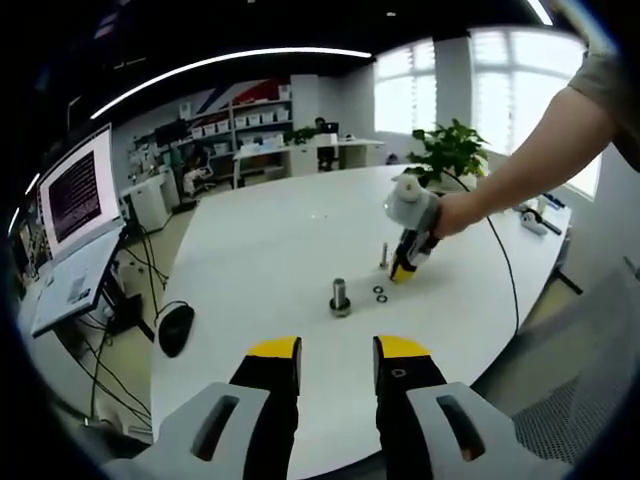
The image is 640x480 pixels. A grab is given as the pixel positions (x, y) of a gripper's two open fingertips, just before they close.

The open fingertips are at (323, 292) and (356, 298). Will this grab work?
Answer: Yes

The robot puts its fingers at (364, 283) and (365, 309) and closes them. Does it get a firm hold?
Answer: No

